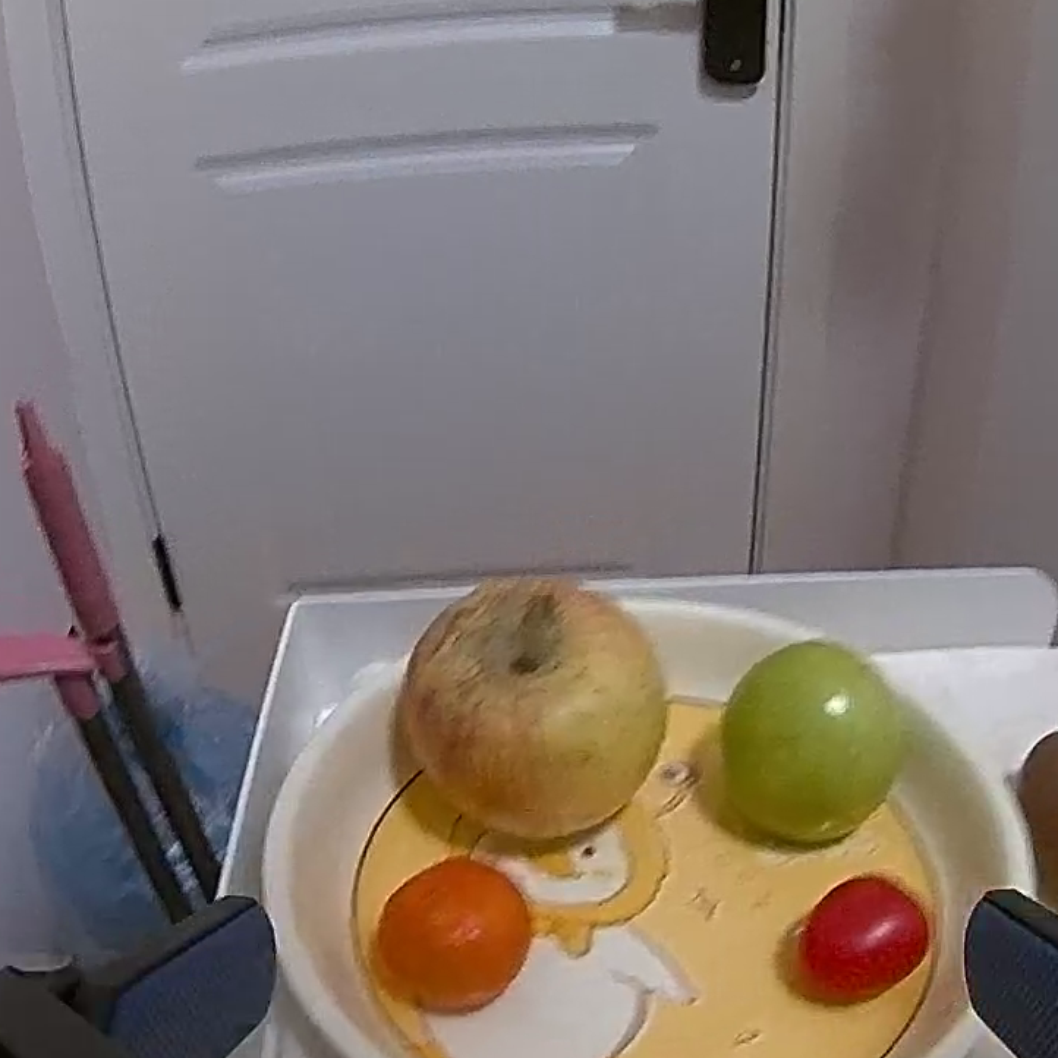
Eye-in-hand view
**How far from the camera would you say the green apple seen at (809, 723) is?
[A] 29.7 centimeters [B] 6.7 centimeters [C] 14.1 centimeters [D] 62.9 centimeters**
A

**the green apple seen at (809, 723) how wide
[A] 1.7 centimeters [B] 3.0 centimeters [C] 5.3 centimeters**
C

**Could you check which is nearer to the camera, the small red fruit seen at (866, 934) or the white plate seen at (345, 781)?
[A] the small red fruit [B] the white plate**
A

**Give an estimate of the distance between the small red fruit seen at (866, 934) and the white plate seen at (345, 781).
[A] 56.9 centimeters [B] 23.7 centimeters [C] 36.7 centimeters [D] 15.3 centimeters**
D

**What width must the gripper clear to close on the small red fruit seen at (866, 934)?
[A] 3.6 centimeters [B] 1.3 centimeters [C] 2.2 centimeters [D] 6.0 centimeters**
A

